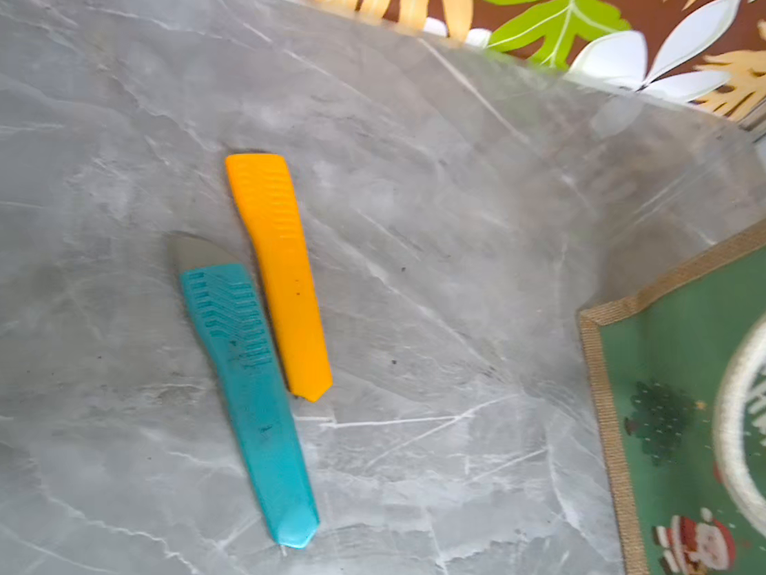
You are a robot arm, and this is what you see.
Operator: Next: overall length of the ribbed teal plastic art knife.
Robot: 16.2 cm
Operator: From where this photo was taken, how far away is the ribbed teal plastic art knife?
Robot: 23.7 cm
